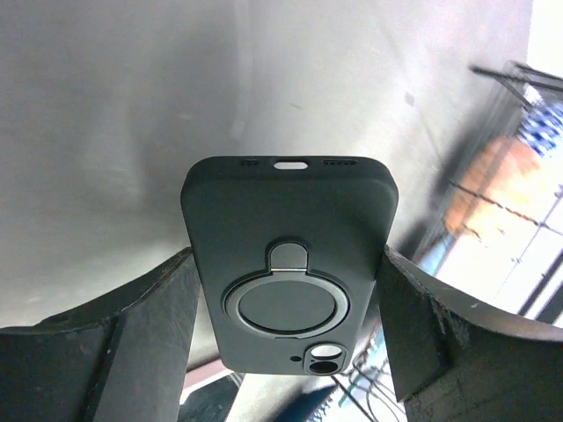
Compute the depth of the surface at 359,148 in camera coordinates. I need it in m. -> 0.235 meters
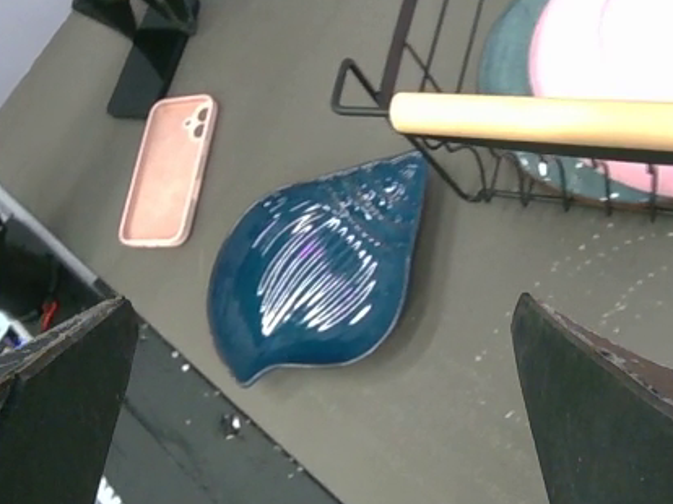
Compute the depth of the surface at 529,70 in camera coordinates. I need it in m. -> 0.424 meters
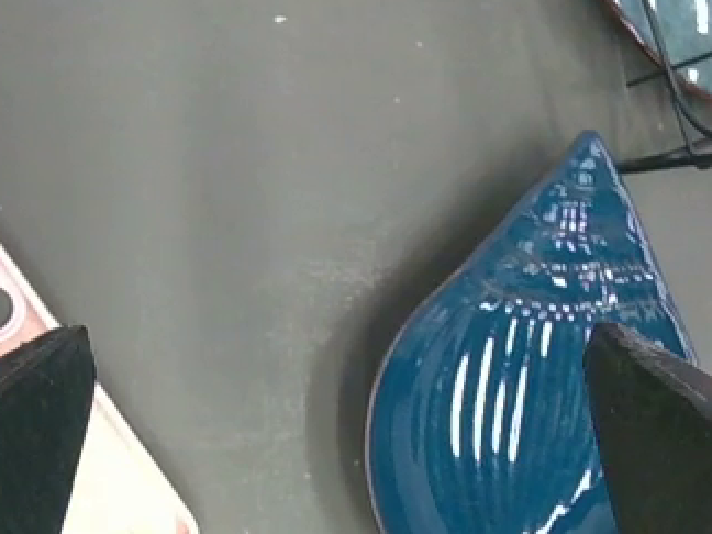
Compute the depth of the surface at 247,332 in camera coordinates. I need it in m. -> 0.340 meters
